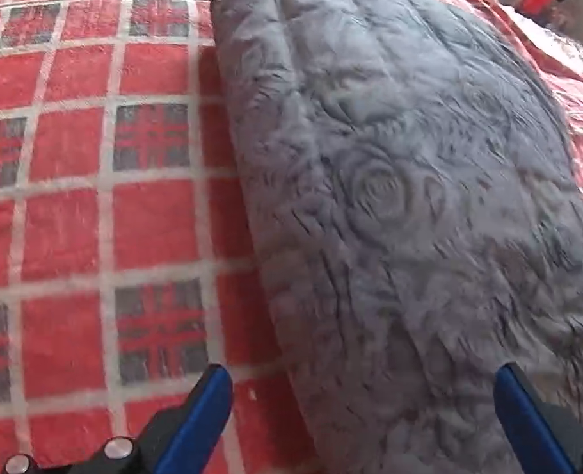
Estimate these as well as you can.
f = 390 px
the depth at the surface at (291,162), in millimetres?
149 mm
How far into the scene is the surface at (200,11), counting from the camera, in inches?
9.5 in
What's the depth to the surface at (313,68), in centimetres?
16.3 cm
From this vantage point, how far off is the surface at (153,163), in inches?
7.5 in
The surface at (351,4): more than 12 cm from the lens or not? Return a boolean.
true
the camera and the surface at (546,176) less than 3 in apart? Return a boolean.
false
